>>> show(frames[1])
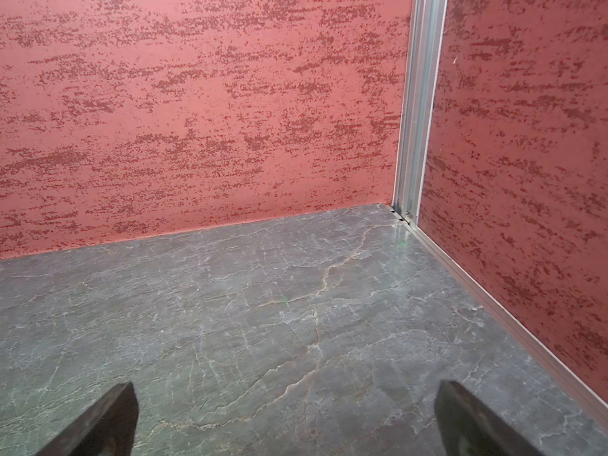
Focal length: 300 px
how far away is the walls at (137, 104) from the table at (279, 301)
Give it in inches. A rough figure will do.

12 in

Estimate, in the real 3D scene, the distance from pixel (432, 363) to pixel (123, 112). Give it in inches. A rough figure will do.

18 in

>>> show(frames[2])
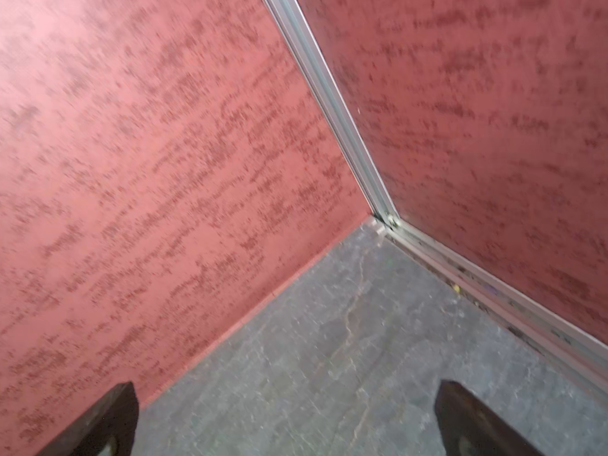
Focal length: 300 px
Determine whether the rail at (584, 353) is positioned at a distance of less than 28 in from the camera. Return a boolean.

true

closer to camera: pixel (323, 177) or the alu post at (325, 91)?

the alu post at (325, 91)

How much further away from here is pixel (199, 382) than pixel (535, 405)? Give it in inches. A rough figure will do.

10 in

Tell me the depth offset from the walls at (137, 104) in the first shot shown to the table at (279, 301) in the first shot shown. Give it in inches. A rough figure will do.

-3 in

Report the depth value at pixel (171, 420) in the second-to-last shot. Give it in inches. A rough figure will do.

9 in

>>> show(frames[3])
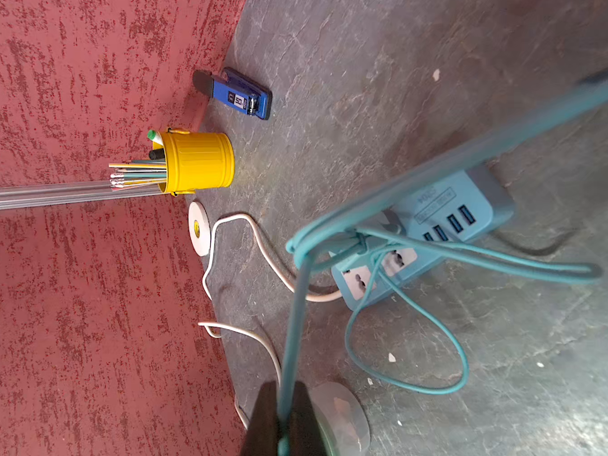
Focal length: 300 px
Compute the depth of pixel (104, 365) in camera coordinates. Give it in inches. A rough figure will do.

25 in

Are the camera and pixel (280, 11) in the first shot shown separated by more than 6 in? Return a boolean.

true

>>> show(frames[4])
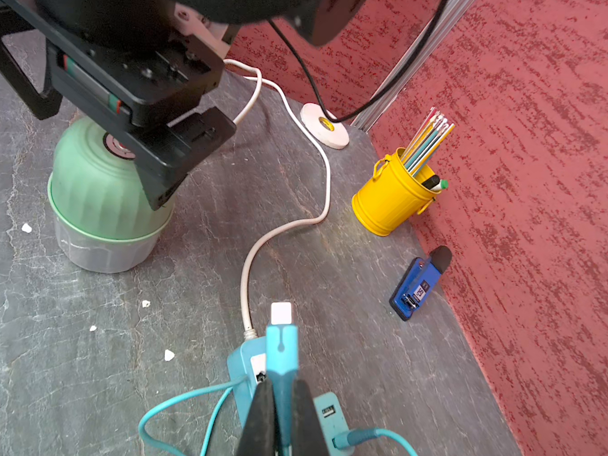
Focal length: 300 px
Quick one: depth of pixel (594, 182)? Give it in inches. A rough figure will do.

17 in

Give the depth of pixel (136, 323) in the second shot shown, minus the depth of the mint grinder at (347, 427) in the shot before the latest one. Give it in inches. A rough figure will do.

8 in

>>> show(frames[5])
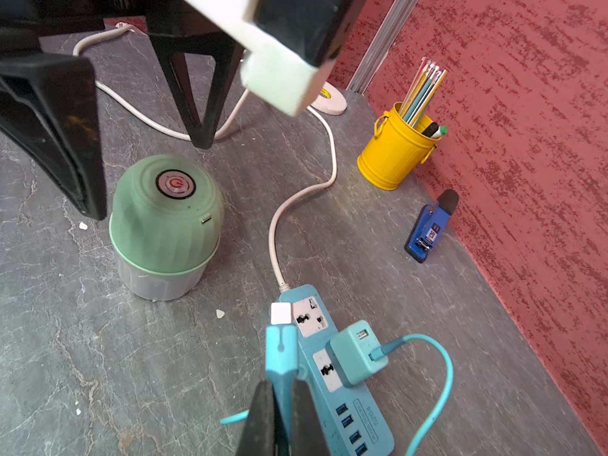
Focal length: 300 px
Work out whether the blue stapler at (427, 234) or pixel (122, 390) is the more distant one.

the blue stapler at (427, 234)

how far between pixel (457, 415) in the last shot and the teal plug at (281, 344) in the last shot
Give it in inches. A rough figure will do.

14 in

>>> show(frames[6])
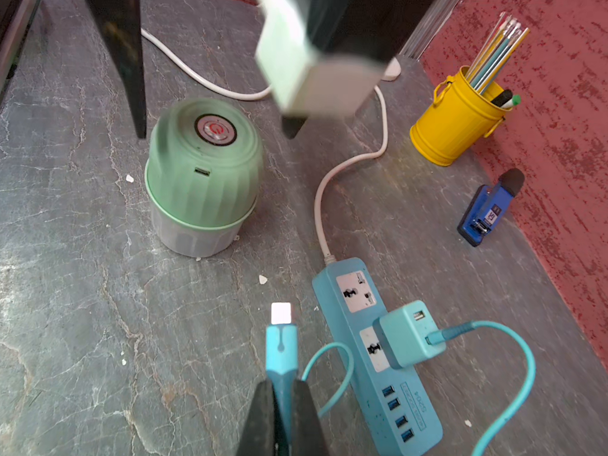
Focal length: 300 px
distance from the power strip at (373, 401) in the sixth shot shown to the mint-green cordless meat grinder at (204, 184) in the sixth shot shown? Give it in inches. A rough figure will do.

8 in

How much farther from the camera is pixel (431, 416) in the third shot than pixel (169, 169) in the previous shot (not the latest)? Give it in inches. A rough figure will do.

2 in

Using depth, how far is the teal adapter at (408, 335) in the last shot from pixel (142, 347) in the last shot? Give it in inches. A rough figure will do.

8 in

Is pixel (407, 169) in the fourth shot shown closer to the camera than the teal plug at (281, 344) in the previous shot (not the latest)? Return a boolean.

false

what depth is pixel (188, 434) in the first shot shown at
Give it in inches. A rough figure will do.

9 in

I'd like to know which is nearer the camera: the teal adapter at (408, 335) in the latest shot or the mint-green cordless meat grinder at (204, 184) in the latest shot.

the mint-green cordless meat grinder

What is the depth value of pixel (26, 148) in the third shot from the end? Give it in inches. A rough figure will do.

11 in

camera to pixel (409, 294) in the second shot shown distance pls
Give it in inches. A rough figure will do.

18 in

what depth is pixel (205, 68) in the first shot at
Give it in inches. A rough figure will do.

16 in

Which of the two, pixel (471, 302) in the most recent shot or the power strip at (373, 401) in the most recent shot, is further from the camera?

pixel (471, 302) in the most recent shot

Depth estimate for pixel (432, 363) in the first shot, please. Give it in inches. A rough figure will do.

10 in

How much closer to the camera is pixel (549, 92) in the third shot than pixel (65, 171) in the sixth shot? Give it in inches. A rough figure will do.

3 in

